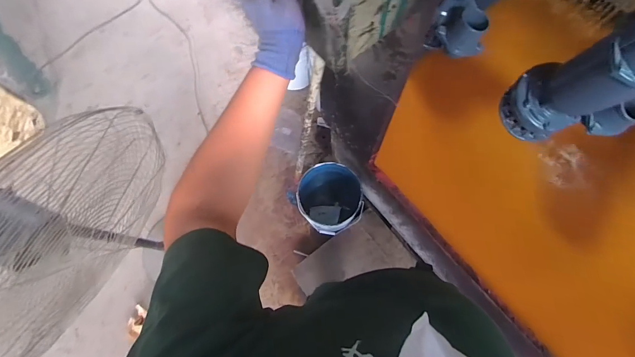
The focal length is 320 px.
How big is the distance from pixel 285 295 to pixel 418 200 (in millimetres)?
1078

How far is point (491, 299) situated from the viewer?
43.53 inches

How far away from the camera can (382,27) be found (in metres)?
0.456

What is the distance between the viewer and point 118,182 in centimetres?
81.7

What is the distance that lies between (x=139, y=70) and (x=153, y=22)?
15.67 inches

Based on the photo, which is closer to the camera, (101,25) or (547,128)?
(547,128)

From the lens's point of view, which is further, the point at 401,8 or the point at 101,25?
the point at 101,25

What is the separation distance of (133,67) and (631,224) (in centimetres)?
262.8

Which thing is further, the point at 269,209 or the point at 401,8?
the point at 269,209

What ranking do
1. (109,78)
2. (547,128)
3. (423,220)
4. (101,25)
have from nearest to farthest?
(547,128), (423,220), (109,78), (101,25)

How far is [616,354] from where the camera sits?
1.281m

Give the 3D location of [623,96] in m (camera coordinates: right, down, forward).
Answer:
(0.614, -0.165, 0.639)

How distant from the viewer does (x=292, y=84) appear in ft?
5.881

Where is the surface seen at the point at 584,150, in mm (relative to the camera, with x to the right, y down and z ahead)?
(1157, -122, 1380)

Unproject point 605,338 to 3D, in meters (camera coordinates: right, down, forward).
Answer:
(1.181, 0.659, 1.307)

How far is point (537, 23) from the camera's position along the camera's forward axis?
5.577 feet

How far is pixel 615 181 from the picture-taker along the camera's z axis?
48.72 inches

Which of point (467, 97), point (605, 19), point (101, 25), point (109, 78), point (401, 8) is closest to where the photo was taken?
point (401, 8)

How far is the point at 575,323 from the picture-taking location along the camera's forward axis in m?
1.406

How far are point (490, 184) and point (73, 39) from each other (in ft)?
9.102

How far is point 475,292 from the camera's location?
4.300 ft

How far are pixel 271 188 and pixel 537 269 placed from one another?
1396 millimetres

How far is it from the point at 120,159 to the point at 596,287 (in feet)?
5.838
